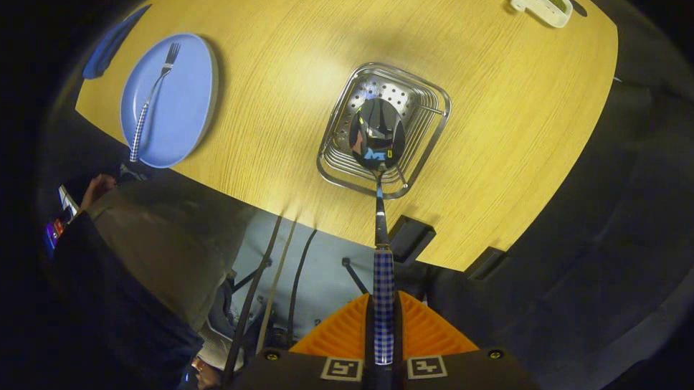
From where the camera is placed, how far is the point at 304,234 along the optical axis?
1.266 m

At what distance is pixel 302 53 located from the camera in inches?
8.39

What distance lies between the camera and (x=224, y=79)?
0.228 meters

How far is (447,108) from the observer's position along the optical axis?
0.236m

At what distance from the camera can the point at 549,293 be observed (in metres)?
0.417

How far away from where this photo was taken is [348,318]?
0.104 m

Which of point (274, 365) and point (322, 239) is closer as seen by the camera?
point (274, 365)

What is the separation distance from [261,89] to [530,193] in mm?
411

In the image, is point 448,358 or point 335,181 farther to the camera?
point 335,181

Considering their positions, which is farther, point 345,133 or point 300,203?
point 300,203

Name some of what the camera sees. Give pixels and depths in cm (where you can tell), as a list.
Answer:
- fork [141,120]
- person [137,274]
- blue plate [186,107]
- spoon [379,150]
- wire cutlery holder [423,144]
- wooden table [280,44]: 20.6 cm

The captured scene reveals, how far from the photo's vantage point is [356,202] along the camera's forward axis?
0.309 meters

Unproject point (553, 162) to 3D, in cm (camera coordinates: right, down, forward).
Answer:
(30.9, -6.3, 25.4)

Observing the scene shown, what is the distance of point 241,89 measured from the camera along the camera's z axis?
236 millimetres

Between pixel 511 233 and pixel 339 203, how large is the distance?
0.296 meters

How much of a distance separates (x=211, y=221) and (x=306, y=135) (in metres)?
0.302

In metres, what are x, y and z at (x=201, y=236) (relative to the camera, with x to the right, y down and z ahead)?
(-0.272, 0.083, 0.369)

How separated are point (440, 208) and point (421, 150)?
0.101 m
